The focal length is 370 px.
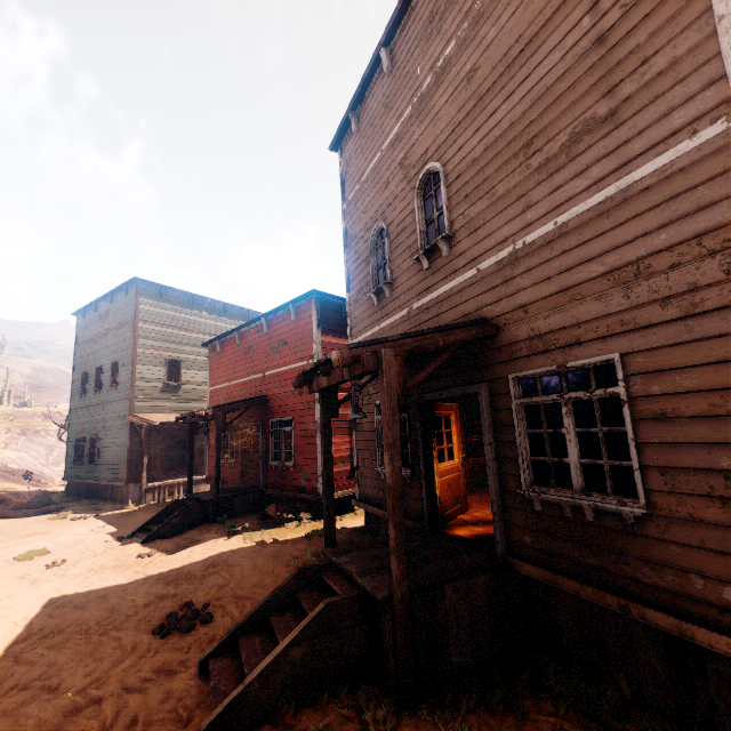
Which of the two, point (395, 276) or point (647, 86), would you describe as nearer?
point (647, 86)

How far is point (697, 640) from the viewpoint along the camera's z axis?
2961mm

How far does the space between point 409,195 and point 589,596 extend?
6.90m

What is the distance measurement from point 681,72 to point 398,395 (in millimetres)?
3926

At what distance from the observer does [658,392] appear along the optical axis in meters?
3.33

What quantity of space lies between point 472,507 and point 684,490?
16.6 ft

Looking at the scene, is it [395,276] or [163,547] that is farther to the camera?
[163,547]

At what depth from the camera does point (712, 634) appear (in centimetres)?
288

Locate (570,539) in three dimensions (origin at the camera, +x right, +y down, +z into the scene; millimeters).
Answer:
(2274, 1932, 4055)

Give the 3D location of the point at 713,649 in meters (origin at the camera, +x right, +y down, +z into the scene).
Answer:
(2.73, 2.23, 2.87)

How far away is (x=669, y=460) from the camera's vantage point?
3.24 m

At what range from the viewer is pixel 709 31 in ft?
10.00

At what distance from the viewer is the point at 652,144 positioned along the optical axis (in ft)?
11.2

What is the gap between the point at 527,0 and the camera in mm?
4781

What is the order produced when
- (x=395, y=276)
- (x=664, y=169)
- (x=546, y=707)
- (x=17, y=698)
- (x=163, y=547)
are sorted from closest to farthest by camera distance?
(x=664, y=169), (x=546, y=707), (x=17, y=698), (x=395, y=276), (x=163, y=547)

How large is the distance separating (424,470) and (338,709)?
3486 mm

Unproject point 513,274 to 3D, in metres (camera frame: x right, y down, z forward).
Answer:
(1.97, -1.21, 4.86)

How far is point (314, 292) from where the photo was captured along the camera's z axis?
11.3 m

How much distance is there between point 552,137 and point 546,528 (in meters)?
4.66

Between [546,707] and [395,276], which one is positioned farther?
[395,276]

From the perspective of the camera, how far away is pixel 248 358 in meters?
14.3

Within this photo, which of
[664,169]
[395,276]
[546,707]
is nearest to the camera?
[664,169]

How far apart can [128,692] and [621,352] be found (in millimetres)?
6505
